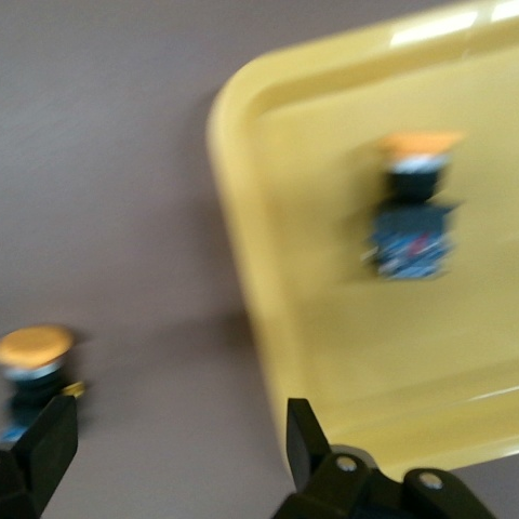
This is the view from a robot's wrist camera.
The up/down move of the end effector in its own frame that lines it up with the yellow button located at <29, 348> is 2 millimeters up.
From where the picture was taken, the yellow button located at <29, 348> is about 235 millimeters away.
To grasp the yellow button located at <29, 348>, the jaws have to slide left.
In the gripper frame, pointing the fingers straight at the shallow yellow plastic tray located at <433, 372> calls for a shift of 158 millimeters right and 27 millimeters down.
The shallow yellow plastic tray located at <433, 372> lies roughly 194 millimeters from the fingertips.
